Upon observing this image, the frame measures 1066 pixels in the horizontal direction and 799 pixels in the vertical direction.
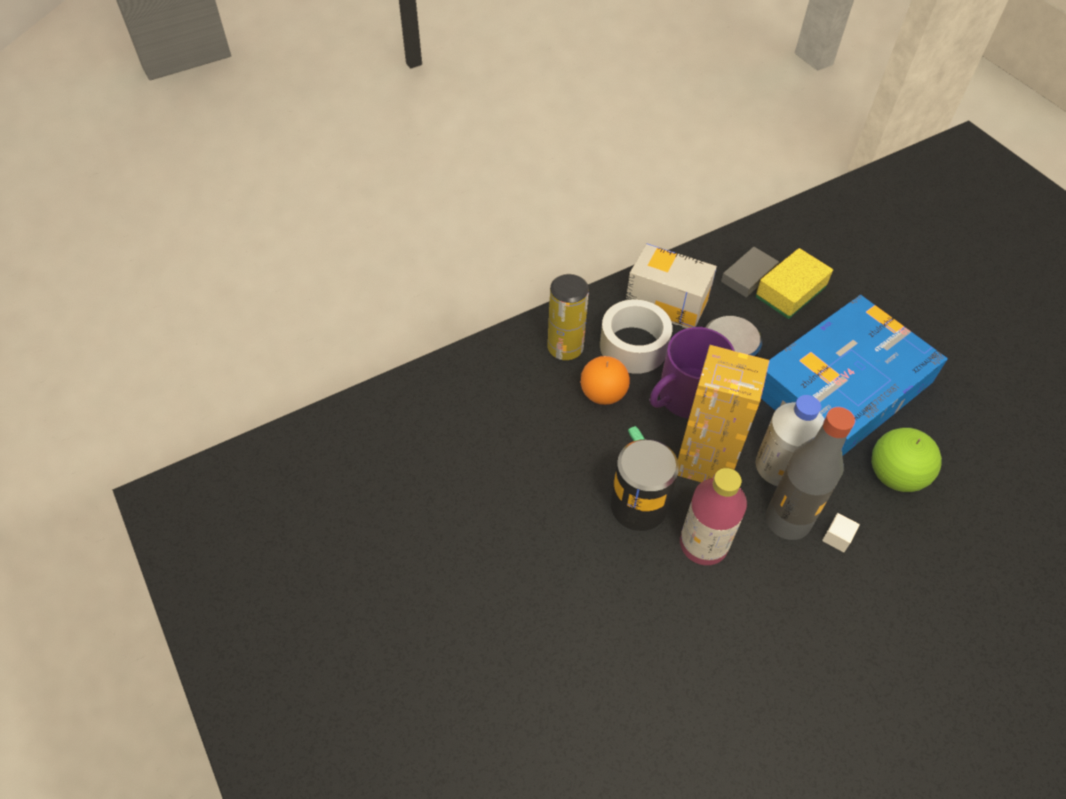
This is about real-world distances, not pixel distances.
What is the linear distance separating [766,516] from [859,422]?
180 millimetres

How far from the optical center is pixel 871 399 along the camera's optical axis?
1197mm

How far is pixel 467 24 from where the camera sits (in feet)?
10.678

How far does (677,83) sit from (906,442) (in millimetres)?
2239

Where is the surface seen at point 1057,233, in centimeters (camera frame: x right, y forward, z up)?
(87.4, 147.5, 27.7)

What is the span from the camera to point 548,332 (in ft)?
4.201

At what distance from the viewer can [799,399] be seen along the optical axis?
42.95 inches

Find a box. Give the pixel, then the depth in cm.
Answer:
(721, 413), 105.4 cm

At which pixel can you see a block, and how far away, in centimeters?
(840,533), 111.0 centimeters

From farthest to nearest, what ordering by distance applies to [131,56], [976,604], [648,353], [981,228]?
[131,56] → [981,228] → [648,353] → [976,604]

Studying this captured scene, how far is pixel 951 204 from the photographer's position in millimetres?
1513

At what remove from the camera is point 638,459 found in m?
1.074

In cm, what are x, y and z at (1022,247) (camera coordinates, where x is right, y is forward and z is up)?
(80.3, 145.4, 25.0)

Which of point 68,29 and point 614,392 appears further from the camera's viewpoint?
point 68,29

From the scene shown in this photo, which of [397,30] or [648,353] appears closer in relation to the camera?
[648,353]

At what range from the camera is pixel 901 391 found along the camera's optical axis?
1.205 meters

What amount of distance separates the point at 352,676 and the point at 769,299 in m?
0.815

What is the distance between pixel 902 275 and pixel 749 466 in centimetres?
46.5

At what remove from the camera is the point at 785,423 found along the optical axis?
1105 millimetres
